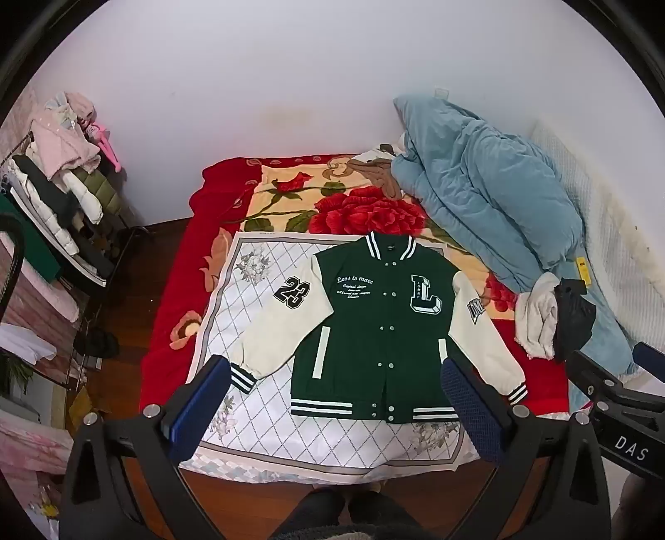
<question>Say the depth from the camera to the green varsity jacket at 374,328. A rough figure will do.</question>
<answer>50 cm.</answer>
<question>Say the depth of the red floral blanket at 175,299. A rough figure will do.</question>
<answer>72 cm.</answer>
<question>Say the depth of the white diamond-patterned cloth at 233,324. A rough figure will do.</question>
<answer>53 cm.</answer>
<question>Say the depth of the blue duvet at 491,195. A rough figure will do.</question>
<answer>55 cm.</answer>
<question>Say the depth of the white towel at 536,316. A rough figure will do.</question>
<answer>46 cm.</answer>
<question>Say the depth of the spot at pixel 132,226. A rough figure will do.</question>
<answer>144 cm.</answer>
